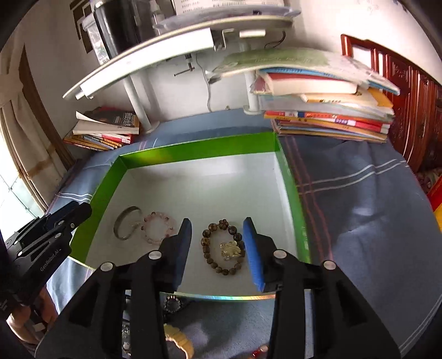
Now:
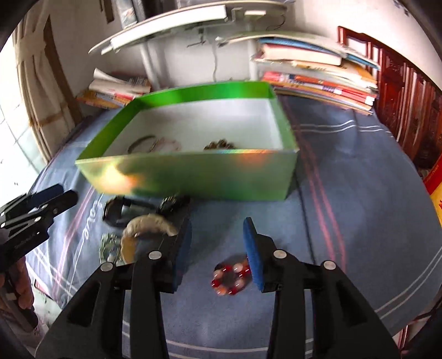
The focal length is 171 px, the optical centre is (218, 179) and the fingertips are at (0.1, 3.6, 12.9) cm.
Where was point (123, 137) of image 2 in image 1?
[112, 205]
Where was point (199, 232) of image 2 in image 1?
[207, 334]
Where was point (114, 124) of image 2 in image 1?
[102, 191]
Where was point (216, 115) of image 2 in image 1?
[215, 174]
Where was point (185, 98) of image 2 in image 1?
[176, 156]
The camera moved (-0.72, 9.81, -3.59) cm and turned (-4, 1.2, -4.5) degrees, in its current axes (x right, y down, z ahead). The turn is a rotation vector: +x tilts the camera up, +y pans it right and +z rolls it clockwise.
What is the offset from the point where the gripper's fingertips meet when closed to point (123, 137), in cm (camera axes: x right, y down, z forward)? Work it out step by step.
Match in image 1: (112, 205)
Lens distortion: too large to triangulate
Depth by eye ≈ 28.0 cm
Right of the camera ≈ -18.0 cm
Down from the camera ≈ -8.1 cm
From the fingertips = (right, down, depth) - fingertips = (-18.0, -8.1, 28.0) - (0.1, 3.6, 12.9) = (-18.1, -11.7, 15.1) cm
Between the fingers? no
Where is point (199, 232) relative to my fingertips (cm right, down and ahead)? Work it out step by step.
Match in image 1: (207, 334)
Lens distortion: too large to triangulate
Depth by eye ≈ 17.4 cm
Right of the camera ≈ -2.0 cm
Down from the camera ≈ 5.6 cm
From the fingertips = (right, down, depth) - fingertips = (-2.0, 5.6, 17.4) - (0.1, 3.6, 12.9) = (-2.1, 2.0, 4.5) cm
Between the fingers? no
